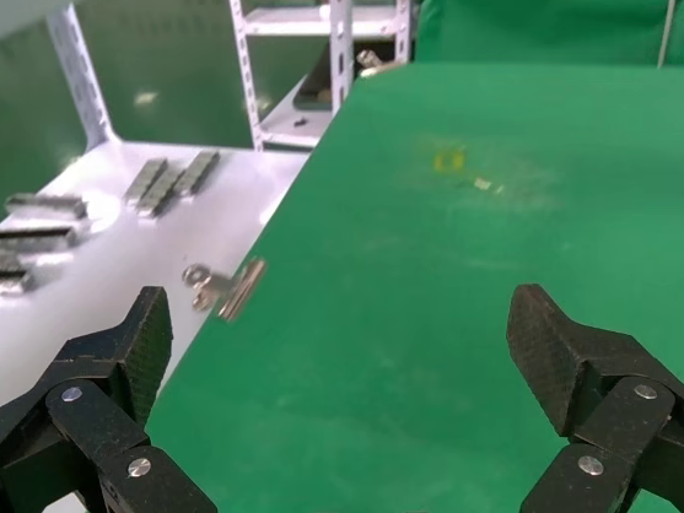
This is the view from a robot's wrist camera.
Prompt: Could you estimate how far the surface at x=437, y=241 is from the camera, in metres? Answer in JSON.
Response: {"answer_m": 0.535}

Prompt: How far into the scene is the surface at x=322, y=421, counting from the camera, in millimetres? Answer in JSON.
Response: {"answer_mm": 380}

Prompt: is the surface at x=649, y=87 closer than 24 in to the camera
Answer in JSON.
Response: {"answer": false}

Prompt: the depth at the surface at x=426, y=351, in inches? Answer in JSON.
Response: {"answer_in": 16.8}

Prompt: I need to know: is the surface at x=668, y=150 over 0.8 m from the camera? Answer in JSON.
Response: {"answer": false}

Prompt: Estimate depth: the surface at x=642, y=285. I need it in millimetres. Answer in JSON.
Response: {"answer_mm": 474}

